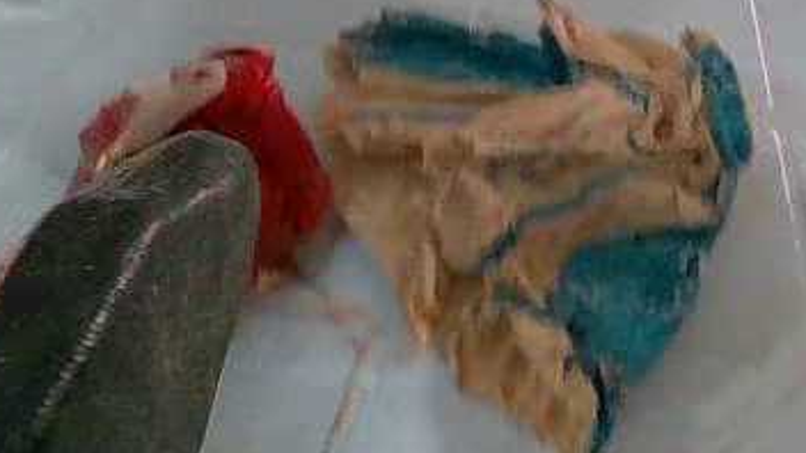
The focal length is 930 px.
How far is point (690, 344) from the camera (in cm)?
21.7
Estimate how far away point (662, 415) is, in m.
0.198
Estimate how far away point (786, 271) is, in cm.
24.5
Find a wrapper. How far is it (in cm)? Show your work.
Location: (527, 177)
Edge pixels: (317, 122), (699, 271)
Size in the image = sqrt((699 - 317)^2 + (271 - 122)^2) = 410 px
True size: about 9.5 cm
Depth = focal length * true size / size in the image = 930 * 9.5 / 410 = 21.5 cm
